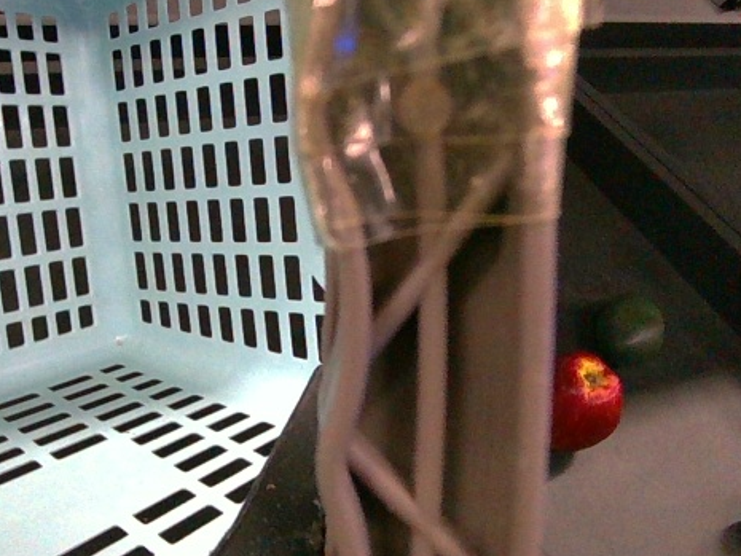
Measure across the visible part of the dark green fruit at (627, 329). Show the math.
Physical size ≈ 7.0 cm
Endpoints: (597, 336), (663, 323)
Size in pixels = sqrt((663 - 597)^2 + (336 - 323)^2) = 67 px
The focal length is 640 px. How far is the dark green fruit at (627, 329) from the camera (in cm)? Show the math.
Distance from the camera = focal length * physical size / size in pixels = 640 * 7.0 / 67 = 66.9 cm
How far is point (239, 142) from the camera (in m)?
0.287
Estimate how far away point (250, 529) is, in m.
0.068
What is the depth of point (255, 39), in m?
0.271
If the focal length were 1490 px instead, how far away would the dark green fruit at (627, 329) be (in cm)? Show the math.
Distance from the camera = focal length * physical size / size in pixels = 1490 * 7.0 / 67 = 155.7 cm
